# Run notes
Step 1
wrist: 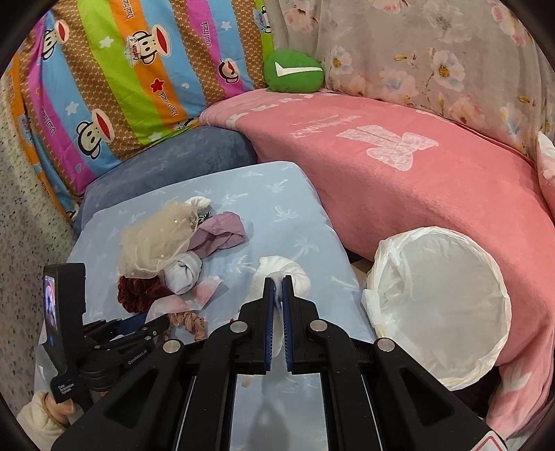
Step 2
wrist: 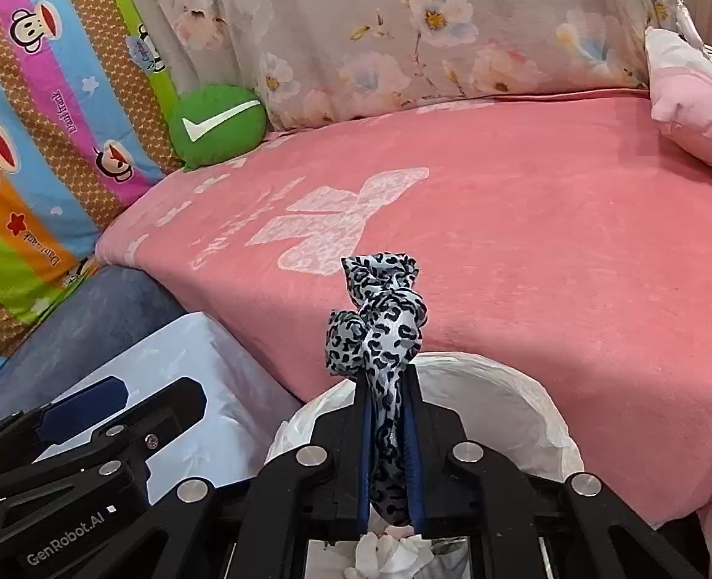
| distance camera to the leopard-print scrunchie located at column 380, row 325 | 115 mm. |
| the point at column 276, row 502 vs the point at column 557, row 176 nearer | The point at column 276, row 502. |
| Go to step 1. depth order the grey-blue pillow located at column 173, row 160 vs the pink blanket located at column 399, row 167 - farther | The grey-blue pillow. |
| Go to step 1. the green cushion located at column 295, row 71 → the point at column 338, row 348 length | 1297 mm. |
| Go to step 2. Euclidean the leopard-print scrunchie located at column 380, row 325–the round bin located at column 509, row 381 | 211 mm. |
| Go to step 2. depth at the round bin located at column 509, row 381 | 281 mm. |
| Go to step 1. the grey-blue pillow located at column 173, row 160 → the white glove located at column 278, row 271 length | 721 mm. |
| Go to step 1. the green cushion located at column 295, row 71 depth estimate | 952 mm. |
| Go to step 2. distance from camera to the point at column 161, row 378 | 464 mm. |
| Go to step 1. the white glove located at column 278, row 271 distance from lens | 146 mm. |
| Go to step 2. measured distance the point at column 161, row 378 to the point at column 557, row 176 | 597 mm. |
